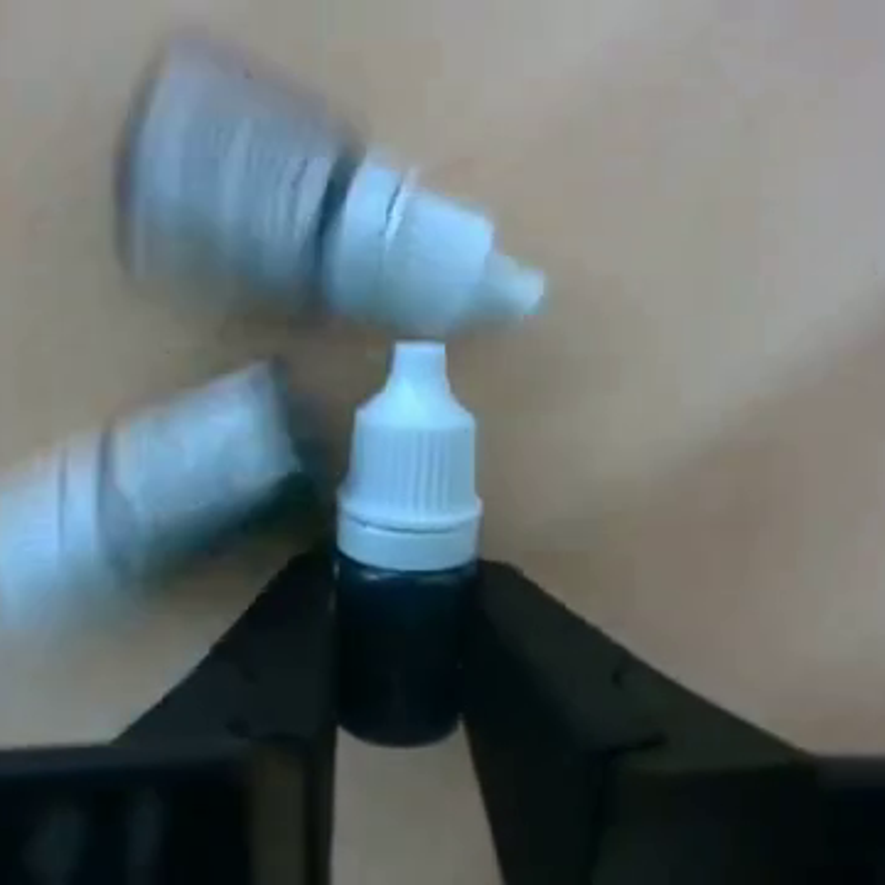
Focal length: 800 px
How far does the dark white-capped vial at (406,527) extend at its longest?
I'd say 46 millimeters.
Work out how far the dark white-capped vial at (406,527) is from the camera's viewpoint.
I'd say 86 millimeters.
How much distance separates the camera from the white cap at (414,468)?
Roughly 86 millimeters from the viewpoint.
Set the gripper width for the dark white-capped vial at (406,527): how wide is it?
I'd put it at 16 millimeters.
